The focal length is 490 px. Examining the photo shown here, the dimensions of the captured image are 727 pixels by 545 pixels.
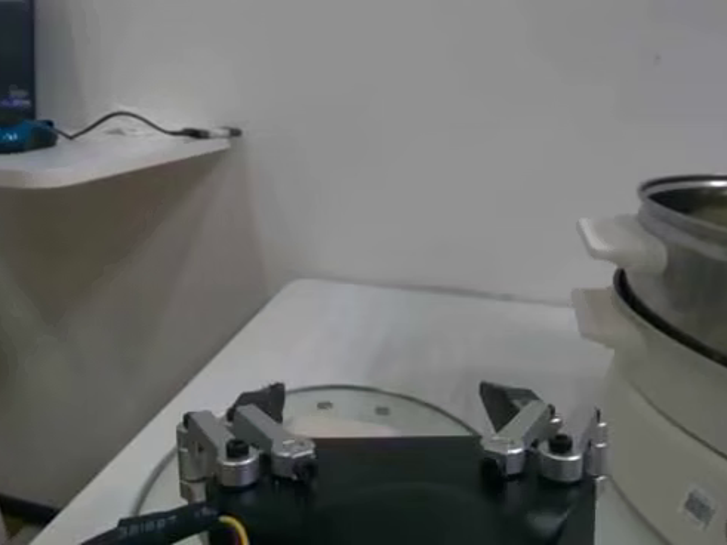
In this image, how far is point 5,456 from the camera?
1.168 metres

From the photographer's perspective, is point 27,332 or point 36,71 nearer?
point 36,71

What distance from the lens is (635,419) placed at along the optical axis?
1.106 feet

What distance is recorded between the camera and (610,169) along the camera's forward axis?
623 mm

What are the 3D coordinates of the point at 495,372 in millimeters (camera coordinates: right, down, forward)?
(143, 108, 526)

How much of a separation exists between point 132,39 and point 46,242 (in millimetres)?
418

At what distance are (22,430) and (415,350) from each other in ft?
3.449

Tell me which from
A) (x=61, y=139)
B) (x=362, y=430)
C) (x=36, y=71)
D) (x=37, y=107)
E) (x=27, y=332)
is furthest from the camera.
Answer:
(x=27, y=332)

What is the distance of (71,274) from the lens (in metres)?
0.910

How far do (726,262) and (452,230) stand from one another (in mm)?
450

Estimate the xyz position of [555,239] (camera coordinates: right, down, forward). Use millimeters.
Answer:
(264, -45, 669)

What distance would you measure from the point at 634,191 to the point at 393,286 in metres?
0.350

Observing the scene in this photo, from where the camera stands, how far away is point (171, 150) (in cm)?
58.6

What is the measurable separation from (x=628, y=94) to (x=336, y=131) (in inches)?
14.79

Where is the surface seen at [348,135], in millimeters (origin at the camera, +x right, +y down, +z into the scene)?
(-21, -195, 695)

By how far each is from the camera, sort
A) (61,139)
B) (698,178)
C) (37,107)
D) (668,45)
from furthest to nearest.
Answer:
1. (37,107)
2. (61,139)
3. (668,45)
4. (698,178)

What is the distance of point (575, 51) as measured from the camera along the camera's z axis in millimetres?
589

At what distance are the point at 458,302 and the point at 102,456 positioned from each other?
89.2 centimetres

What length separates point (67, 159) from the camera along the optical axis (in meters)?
0.484

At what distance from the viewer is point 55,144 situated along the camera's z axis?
57.7 cm

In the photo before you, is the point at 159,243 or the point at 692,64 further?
the point at 159,243

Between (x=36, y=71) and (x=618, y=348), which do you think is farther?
(x=36, y=71)

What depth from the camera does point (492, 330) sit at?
2.015 ft
